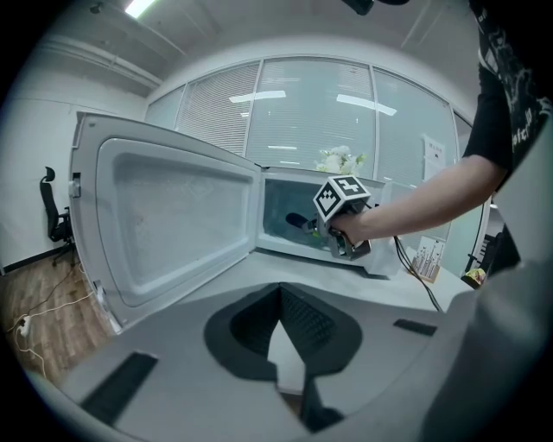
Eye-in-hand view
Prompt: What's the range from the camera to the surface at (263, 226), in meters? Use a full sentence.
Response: The depth of the surface at (263, 226) is 0.413 m.

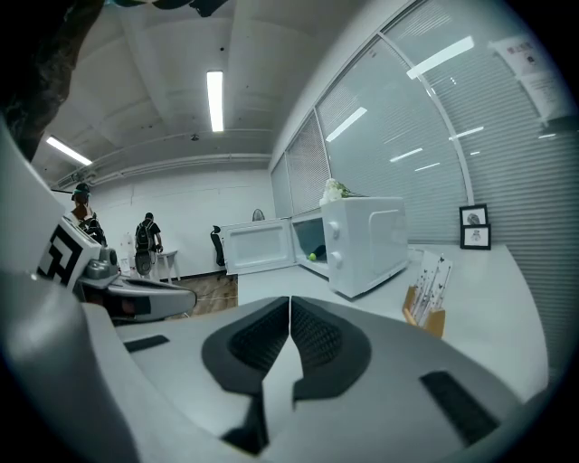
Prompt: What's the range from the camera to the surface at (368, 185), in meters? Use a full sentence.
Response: The depth of the surface at (368, 185) is 0.961 m.

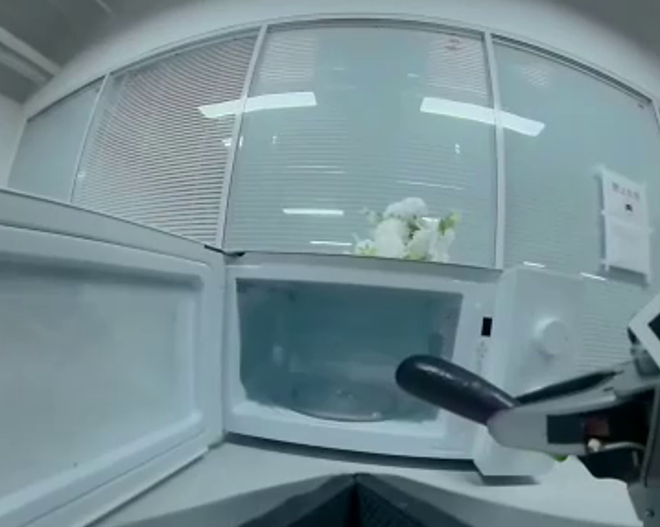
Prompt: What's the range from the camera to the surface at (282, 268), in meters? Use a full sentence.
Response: The depth of the surface at (282, 268) is 0.341 m.

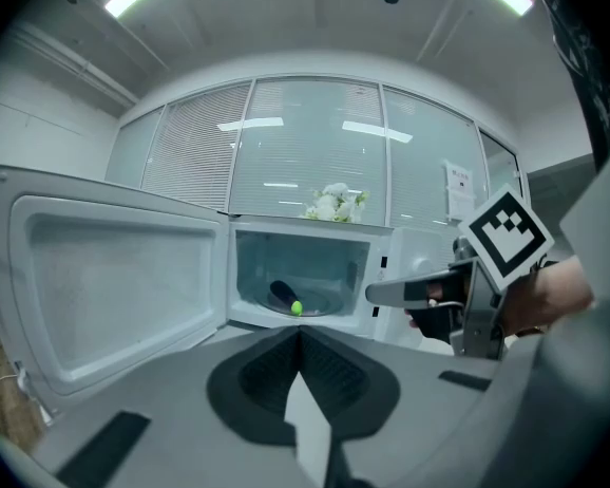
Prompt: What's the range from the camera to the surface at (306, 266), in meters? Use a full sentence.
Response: The depth of the surface at (306, 266) is 0.585 m.

